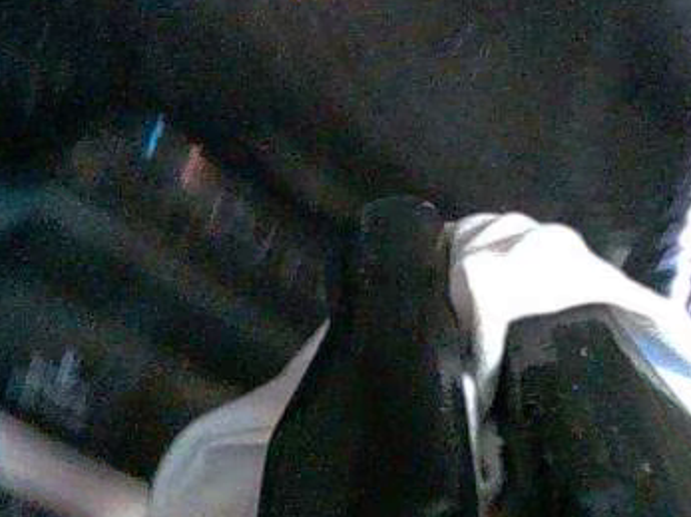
**Could you work out the distance between pixel (429, 213) and pixel (656, 16) (centimetres)? Just the number.**
32.6

**Could you work out the distance between pixel (459, 247) and pixel (212, 223) (centimetres)? Just the number.**
29.6

**Could you work out the distance between pixel (32, 414) and pixel (20, 464) (centimetres)? Just the number.**
9.6

**Find the depth of pixel (459, 247). (in centimetres) Just the number.**
9.0

**Is pixel (20, 464) nearer the camera than pixel (429, 213) is?**
No.

**How far away from the viewer does pixel (212, 223) sit (centimetres)? Just the number.**
37.6

**distance from camera to pixel (656, 16) (centimetres)? Just the number.**
36.0

